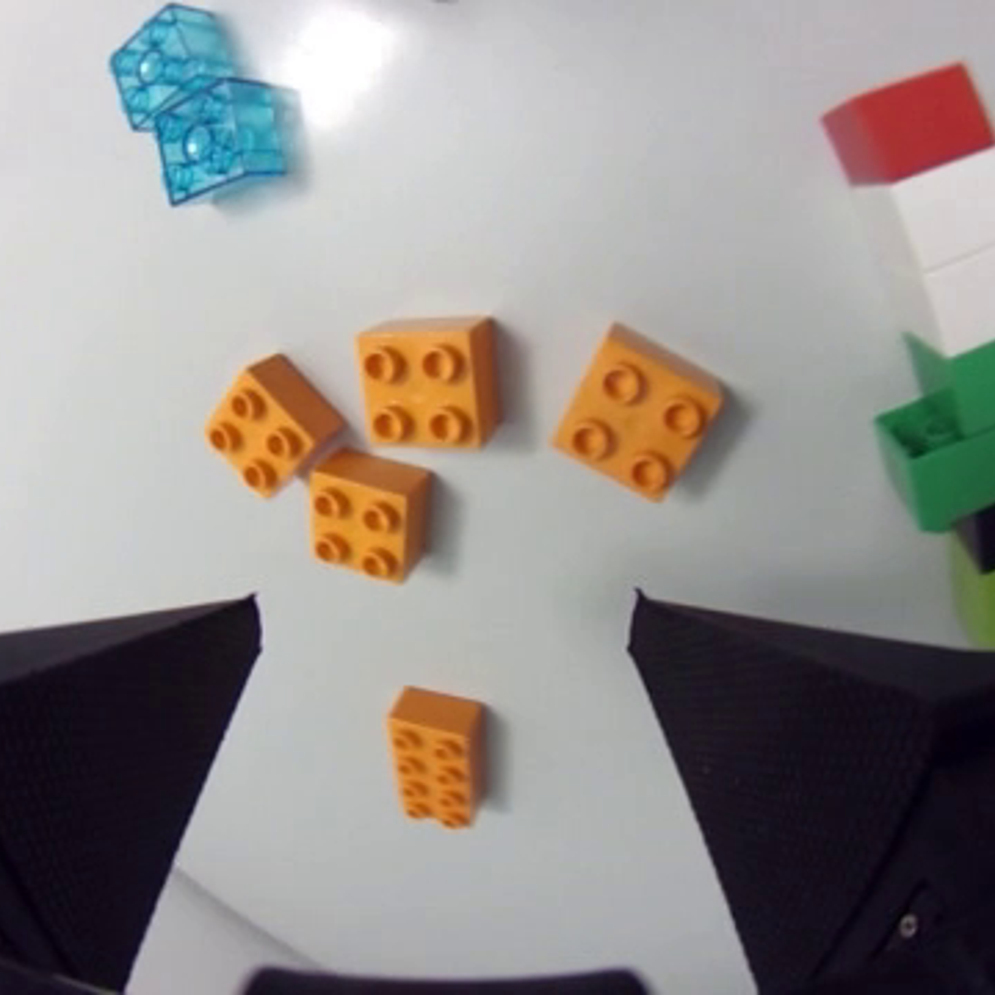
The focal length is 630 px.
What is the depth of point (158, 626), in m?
0.080
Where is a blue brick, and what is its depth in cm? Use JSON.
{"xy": [222, 142], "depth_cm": 15.4}
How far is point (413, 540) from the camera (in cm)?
18.7
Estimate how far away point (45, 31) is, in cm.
17.9
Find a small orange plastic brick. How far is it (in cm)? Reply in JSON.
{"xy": [645, 404], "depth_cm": 14.1}
